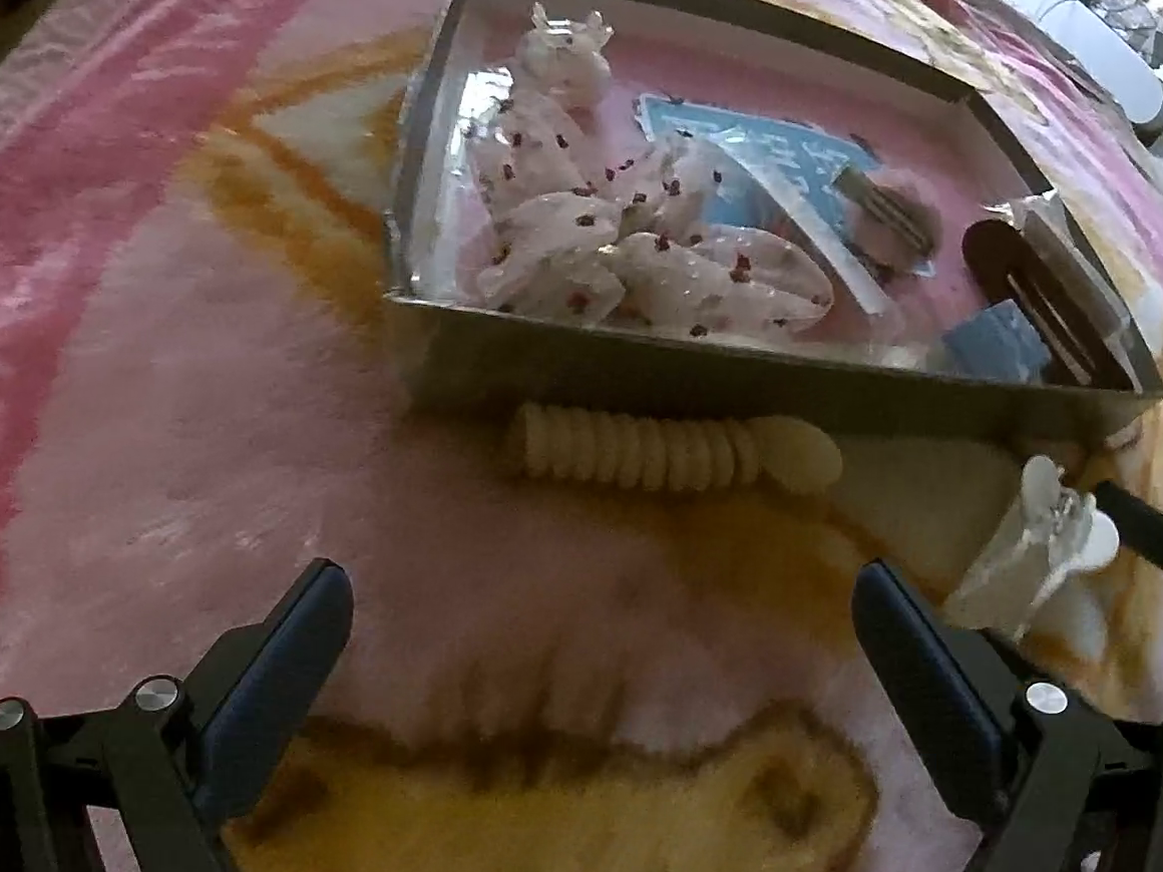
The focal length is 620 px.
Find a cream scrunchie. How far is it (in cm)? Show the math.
Pixel: (668, 453)
Endpoints: (502, 442), (843, 461)
Size in the image = sqrt((843 - 502)^2 + (461 - 442)^2) = 342 px
Physical size: about 7.9 cm
Distance from the camera = focal length * physical size / size in the image = 620 * 7.9 / 342 = 14.3 cm
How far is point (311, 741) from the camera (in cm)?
10.0
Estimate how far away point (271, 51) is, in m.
0.211
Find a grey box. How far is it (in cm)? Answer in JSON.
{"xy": [700, 373], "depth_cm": 13.2}
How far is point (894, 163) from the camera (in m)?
0.269
